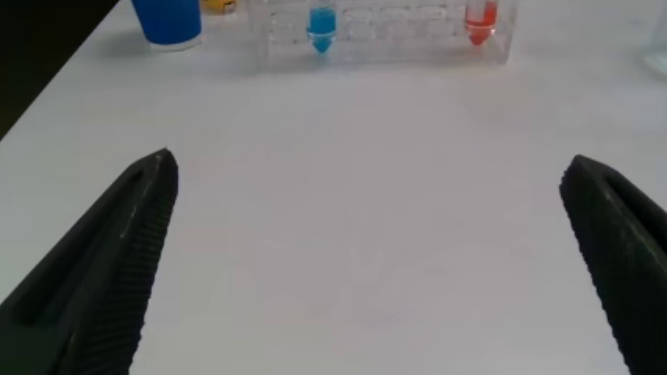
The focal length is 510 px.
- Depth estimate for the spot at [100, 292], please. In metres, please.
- 0.077 metres
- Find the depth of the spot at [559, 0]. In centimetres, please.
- 57.8 centimetres
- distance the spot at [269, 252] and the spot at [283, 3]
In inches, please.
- 9.8 inches
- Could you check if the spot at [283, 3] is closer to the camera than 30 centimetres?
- no
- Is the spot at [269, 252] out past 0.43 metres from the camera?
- no
